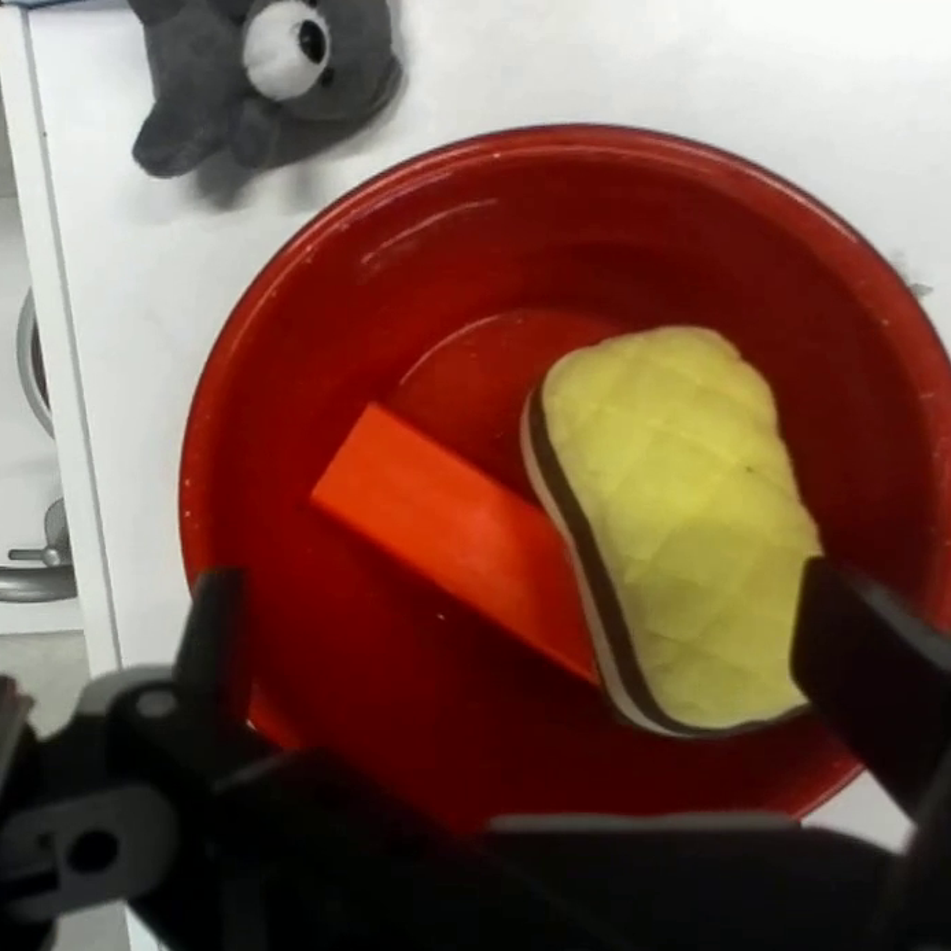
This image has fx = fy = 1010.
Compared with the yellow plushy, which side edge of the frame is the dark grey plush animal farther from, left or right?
right
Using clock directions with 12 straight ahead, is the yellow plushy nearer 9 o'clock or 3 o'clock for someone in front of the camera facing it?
9 o'clock
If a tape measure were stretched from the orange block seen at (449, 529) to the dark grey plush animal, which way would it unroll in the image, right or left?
left
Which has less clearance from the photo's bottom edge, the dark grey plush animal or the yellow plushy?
the yellow plushy
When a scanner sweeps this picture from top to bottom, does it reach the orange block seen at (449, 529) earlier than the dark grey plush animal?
no
